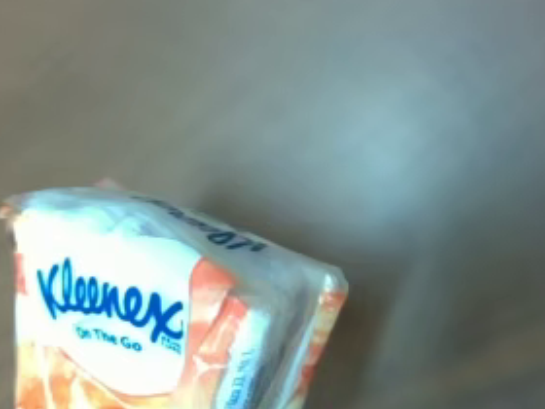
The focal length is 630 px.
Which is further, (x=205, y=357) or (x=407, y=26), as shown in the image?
(x=407, y=26)

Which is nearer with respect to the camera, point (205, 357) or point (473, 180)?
point (205, 357)

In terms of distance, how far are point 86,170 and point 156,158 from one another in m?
0.021

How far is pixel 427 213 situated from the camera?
5.80 inches

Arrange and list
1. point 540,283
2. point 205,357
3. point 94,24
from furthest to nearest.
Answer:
point 94,24, point 540,283, point 205,357

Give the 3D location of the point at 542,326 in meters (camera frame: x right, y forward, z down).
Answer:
(0.057, 0.141, 0.026)

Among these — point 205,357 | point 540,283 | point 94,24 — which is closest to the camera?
point 205,357

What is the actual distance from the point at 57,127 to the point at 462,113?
0.104 m

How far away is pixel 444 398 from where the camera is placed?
145mm

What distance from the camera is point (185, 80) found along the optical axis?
0.162 m

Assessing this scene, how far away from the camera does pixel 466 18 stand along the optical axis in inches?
5.79

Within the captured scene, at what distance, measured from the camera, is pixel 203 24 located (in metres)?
0.162

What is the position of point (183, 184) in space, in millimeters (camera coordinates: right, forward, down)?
(-23, 162, -5)

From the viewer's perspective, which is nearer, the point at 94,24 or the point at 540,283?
the point at 540,283

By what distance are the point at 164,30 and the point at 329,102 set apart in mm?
47

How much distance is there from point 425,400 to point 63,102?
120mm

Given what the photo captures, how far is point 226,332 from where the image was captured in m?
0.084

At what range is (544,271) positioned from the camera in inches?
5.55

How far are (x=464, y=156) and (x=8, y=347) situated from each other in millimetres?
132

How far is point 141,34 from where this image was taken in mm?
166

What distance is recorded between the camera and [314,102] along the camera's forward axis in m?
0.154

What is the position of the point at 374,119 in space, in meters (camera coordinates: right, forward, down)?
(0.023, 0.151, -0.019)

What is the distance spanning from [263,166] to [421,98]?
39 millimetres
